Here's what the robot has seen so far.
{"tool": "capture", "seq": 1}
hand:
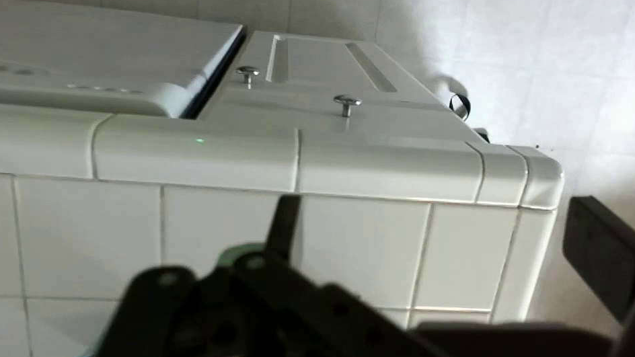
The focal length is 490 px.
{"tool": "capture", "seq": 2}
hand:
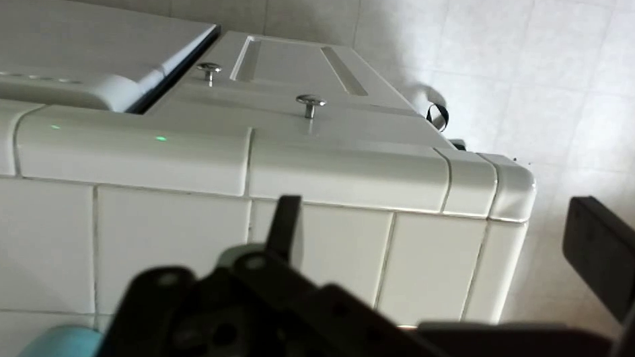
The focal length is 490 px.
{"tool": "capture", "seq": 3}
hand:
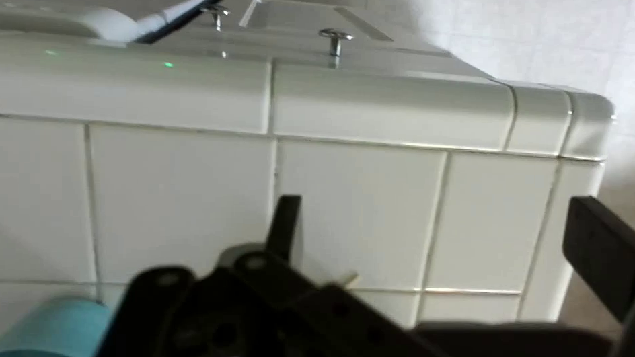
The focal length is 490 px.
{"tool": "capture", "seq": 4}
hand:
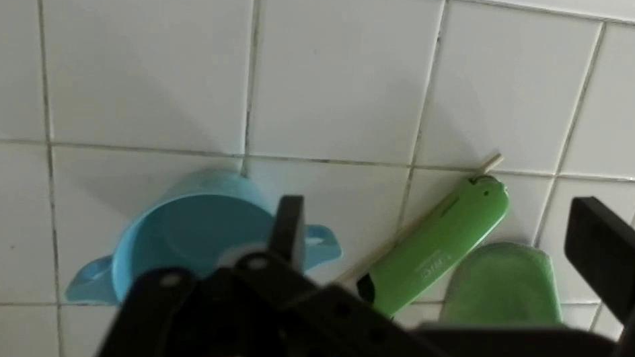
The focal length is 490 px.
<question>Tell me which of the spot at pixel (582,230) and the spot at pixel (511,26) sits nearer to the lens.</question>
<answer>the spot at pixel (582,230)</answer>
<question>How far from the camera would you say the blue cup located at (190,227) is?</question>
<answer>about 0.317 meters</answer>
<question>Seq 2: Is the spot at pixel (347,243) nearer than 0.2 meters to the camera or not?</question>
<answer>no</answer>
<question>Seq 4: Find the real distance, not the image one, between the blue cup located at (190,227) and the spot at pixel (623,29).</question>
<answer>about 0.308 meters</answer>
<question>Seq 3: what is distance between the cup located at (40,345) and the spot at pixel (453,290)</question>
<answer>about 0.263 meters</answer>
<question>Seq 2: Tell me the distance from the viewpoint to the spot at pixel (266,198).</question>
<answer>about 0.375 meters</answer>
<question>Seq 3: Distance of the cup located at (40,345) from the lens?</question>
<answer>about 0.278 meters</answer>
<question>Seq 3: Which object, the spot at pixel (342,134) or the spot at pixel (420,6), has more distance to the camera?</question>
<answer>the spot at pixel (420,6)</answer>
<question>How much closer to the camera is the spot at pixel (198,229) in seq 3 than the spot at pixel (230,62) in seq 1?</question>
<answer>0.499 meters</answer>
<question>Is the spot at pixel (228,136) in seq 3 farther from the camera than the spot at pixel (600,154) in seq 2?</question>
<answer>no</answer>
